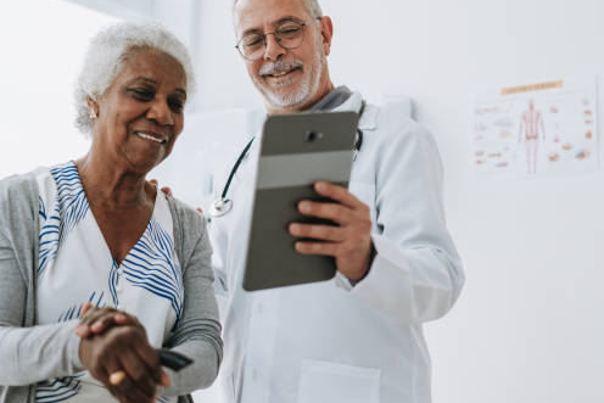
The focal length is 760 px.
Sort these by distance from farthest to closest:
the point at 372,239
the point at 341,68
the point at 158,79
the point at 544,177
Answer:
the point at 341,68, the point at 544,177, the point at 158,79, the point at 372,239

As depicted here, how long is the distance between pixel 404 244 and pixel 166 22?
208cm

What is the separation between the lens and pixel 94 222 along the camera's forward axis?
1303 millimetres

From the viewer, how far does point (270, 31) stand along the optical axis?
68.3 inches

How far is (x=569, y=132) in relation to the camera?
2205 mm

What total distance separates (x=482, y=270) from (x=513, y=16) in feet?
2.55

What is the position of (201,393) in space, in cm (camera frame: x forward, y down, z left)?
(294, 75, 39)

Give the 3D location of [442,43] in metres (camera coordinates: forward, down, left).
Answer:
(2.44, -0.51, -0.45)

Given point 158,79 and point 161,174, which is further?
point 161,174

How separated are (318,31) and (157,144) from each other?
0.61m

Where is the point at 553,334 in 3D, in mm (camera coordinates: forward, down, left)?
(2161, 373, -706)

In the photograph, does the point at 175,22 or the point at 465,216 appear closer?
the point at 465,216

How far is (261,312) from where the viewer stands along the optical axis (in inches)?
61.6

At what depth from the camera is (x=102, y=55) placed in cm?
140

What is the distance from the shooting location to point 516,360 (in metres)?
2.21

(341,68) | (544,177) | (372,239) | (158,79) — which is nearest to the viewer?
(372,239)

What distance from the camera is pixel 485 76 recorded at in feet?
7.71

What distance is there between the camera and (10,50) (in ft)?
8.61

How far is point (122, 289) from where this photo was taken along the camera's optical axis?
127 centimetres

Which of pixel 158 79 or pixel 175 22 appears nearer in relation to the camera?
pixel 158 79

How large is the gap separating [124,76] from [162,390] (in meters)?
0.57

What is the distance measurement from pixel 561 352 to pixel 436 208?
0.91 metres

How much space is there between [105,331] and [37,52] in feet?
6.62
